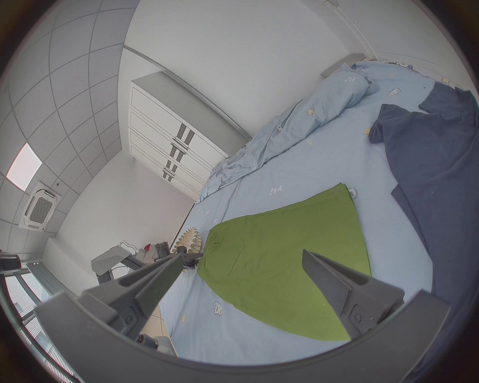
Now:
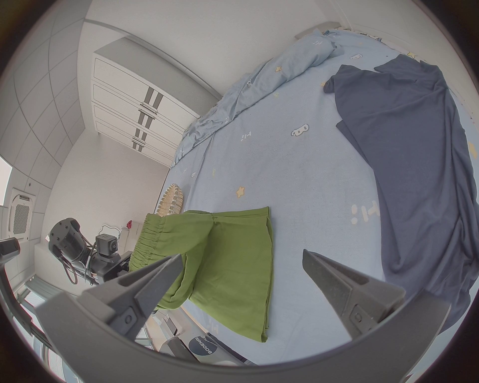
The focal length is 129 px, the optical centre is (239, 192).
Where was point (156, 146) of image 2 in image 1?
[185, 179]
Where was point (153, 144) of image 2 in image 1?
[183, 177]
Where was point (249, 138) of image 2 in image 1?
[279, 194]
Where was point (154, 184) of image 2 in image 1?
[179, 214]
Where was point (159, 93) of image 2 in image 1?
[190, 131]
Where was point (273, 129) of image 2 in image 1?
[308, 188]
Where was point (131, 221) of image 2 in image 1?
[149, 245]
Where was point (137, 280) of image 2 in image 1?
on the gripper
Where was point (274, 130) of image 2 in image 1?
[309, 189]
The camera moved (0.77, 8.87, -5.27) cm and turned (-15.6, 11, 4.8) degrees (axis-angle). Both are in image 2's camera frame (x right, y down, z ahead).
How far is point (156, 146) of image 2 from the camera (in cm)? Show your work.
In image 1: (185, 179)
Lens distortion: too large to triangulate
Depth by eye ≈ 185.4 cm
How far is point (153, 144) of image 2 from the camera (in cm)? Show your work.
In image 1: (183, 177)
Lens distortion: too large to triangulate
Depth by eye ≈ 180.2 cm
